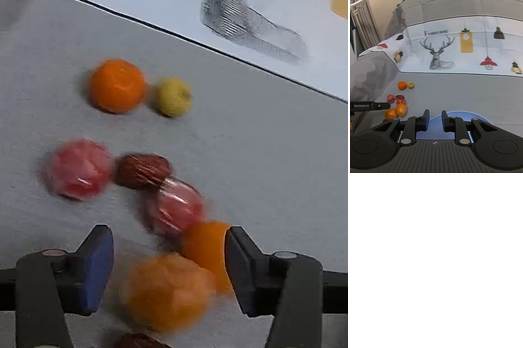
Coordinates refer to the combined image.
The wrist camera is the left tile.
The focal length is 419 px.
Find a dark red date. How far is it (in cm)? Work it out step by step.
Position in the image: (143, 170)
Edges: (143, 154), (143, 188)
Span in the image = 188 - 154 = 34 px
Physical span: about 2.0 cm
Depth = focal length * physical span / span in the image = 419 * 2.0 / 34 = 24.6 cm
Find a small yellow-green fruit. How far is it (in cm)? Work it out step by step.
Position in the image: (174, 96)
Edges: (151, 98), (192, 98)
Span in the image = 192 - 151 = 41 px
Physical span: about 2.8 cm
Depth = focal length * physical span / span in the image = 419 * 2.8 / 41 = 28.6 cm
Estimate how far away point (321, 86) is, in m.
0.411
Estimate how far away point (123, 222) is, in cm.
22.6
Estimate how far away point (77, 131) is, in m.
0.256
